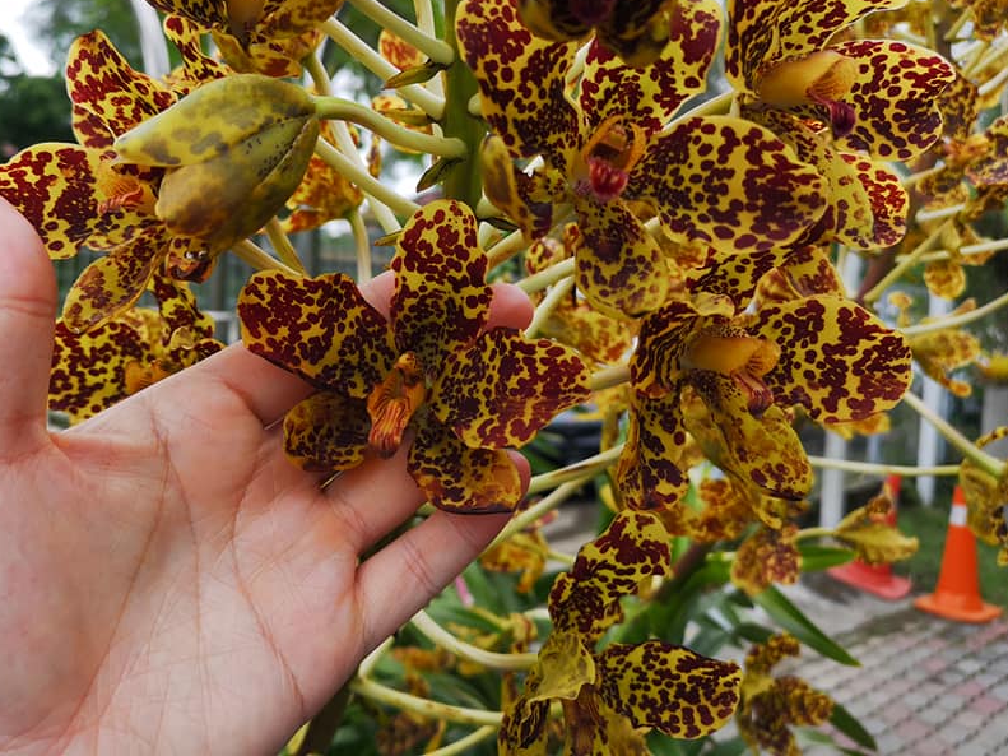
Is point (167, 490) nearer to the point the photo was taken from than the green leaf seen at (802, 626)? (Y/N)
Y
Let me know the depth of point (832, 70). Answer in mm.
483 mm
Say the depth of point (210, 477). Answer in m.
0.623 m
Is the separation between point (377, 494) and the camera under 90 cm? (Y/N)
Y
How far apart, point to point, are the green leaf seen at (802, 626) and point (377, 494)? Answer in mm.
492 mm
